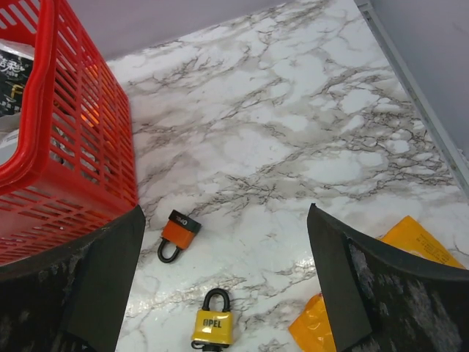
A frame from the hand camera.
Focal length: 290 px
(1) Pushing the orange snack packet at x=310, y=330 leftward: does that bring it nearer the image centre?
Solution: Yes
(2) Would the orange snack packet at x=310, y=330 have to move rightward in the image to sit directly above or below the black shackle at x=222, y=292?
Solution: No
